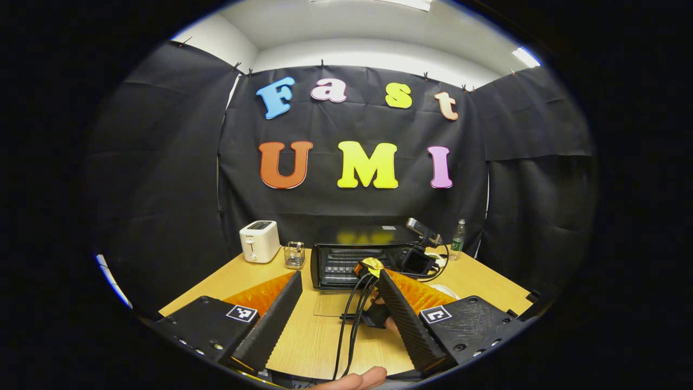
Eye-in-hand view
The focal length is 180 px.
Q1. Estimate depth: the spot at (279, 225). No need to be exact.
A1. 88 cm

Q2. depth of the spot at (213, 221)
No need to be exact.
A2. 76 cm

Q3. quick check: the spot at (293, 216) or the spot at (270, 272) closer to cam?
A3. the spot at (270, 272)

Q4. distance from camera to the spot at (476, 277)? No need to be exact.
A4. 44 cm

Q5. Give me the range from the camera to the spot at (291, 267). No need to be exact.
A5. 58 cm

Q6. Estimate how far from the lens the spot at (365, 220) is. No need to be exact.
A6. 90 cm

